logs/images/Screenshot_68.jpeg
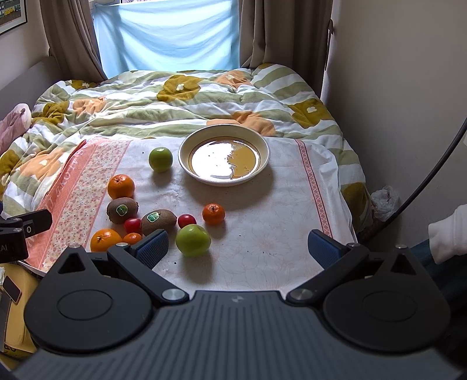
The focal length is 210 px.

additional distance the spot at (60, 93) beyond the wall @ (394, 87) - 0.35 m
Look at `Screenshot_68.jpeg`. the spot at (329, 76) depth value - 1.30 m
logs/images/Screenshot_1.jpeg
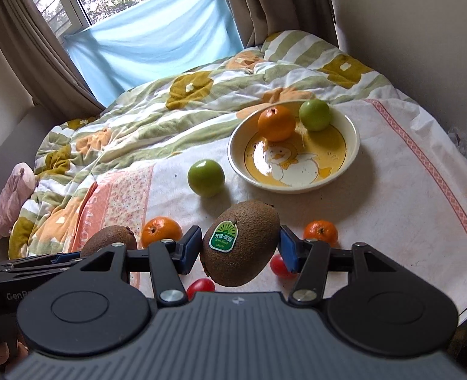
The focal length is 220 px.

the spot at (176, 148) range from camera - 0.79 m
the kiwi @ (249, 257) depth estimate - 0.12 m
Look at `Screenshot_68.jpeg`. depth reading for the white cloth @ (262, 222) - 0.39 m
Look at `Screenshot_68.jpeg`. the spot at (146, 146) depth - 0.54 m
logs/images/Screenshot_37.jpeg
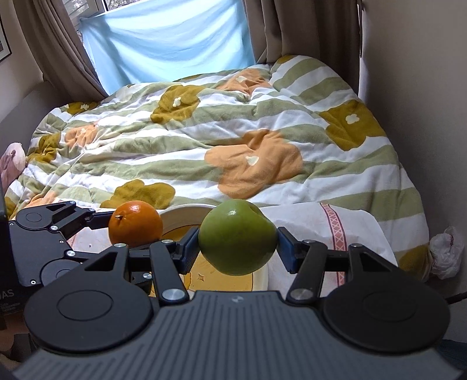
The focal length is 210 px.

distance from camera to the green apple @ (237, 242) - 0.12 m
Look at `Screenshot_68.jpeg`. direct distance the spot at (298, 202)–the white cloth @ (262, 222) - 0.09 m
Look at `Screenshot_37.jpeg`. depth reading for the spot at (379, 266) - 0.07 m
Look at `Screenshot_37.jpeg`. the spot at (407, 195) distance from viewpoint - 0.42 m
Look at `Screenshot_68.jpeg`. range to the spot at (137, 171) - 0.48 m
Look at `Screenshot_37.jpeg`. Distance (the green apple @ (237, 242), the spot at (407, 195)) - 0.52 m
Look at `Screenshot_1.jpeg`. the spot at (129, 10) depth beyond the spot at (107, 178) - 0.51 m
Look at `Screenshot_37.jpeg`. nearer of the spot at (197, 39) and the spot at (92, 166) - the spot at (92, 166)
